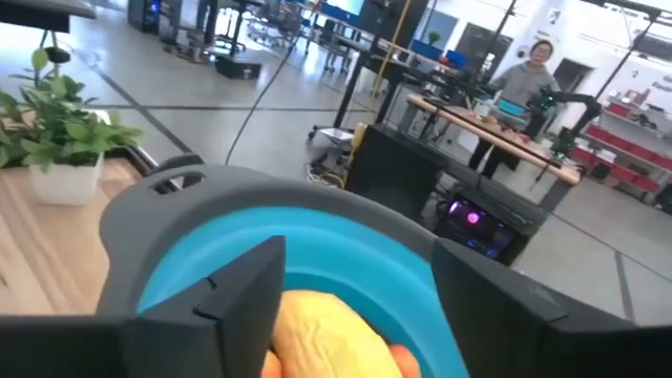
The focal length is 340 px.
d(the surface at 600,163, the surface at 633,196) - 2.4 ft
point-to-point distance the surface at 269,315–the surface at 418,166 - 7.6 ft
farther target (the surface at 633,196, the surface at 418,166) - the surface at 633,196
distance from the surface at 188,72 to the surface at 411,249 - 14.2 ft
